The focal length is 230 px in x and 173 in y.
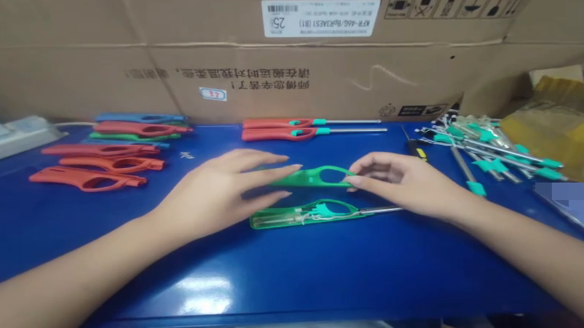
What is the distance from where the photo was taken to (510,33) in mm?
339

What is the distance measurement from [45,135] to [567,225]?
2.607 ft

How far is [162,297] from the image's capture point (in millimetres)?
216

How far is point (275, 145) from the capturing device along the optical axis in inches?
16.19

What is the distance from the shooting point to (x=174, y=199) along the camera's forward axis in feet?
0.709

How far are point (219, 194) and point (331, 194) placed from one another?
0.164 metres

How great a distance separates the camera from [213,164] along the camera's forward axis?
23.2 cm

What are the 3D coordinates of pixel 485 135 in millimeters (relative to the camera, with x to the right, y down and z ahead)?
(332, -65, 399)

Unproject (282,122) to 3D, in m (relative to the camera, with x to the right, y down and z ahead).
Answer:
(-0.018, -0.101, 0.439)

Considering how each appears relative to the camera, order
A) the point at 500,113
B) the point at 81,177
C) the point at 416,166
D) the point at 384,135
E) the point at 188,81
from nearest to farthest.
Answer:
the point at 416,166 → the point at 81,177 → the point at 188,81 → the point at 384,135 → the point at 500,113

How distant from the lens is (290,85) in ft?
1.294

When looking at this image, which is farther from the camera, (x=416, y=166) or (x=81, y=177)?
(x=81, y=177)

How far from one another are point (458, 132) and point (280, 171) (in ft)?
1.192

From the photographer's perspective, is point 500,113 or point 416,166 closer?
point 416,166

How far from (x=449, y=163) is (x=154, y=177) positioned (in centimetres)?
47.3

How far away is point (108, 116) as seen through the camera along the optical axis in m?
0.424

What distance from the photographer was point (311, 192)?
31.9 cm

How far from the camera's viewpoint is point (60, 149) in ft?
1.169

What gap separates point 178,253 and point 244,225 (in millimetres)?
73

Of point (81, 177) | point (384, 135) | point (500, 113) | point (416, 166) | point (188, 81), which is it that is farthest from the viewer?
point (500, 113)

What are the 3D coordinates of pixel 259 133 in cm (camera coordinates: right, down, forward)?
(-5.6, -6.9, 41.0)

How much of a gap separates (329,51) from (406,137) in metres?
0.230

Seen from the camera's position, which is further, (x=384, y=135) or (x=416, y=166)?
(x=384, y=135)
